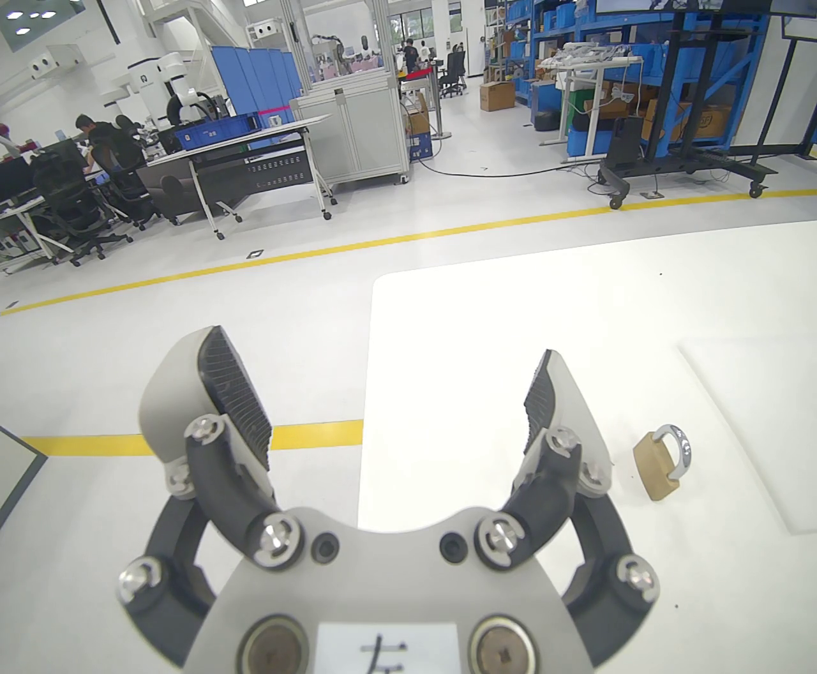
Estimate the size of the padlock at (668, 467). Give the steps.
True span: about 4.2 cm
Edge pixels: (651, 433), (678, 487)
Span in pixels = sqrt((678 - 651)^2 + (487 - 433)^2) = 60 px
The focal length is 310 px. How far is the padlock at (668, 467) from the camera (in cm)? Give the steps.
Depth = focal length * true span / span in pixels = 310 * 4.2 / 60 = 21.7 cm
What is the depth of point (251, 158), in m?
2.297
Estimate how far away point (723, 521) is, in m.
0.211
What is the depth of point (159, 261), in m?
2.473
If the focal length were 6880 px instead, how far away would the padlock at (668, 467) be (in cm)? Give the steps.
Depth = focal length * true span / span in pixels = 6880 * 4.2 / 60 = 481.6 cm
